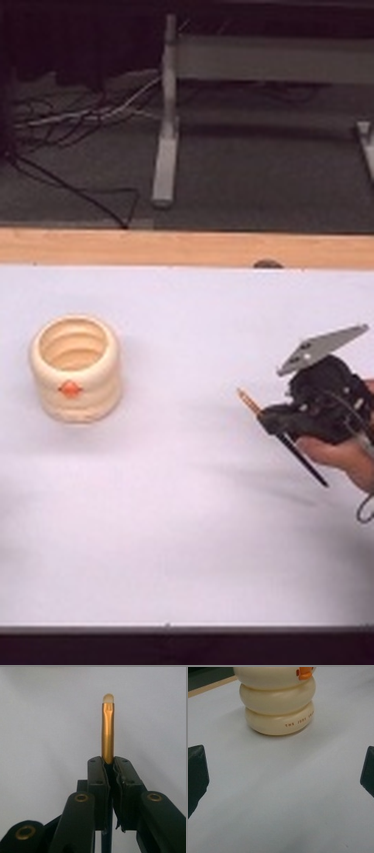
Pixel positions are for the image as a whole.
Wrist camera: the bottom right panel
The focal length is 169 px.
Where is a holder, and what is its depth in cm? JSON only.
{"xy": [278, 703], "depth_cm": 19.7}
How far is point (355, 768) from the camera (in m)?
0.18
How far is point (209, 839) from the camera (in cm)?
14.2
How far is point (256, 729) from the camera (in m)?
0.23
